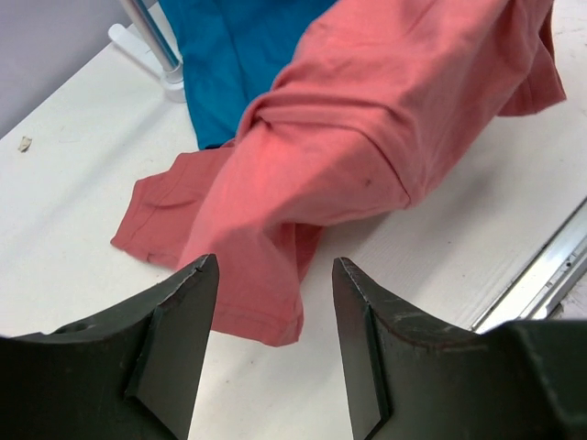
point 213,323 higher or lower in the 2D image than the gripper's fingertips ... lower
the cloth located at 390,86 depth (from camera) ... 17.3 centimetres
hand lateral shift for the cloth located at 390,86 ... 5.5 centimetres to the right
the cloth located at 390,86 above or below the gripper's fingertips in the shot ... above
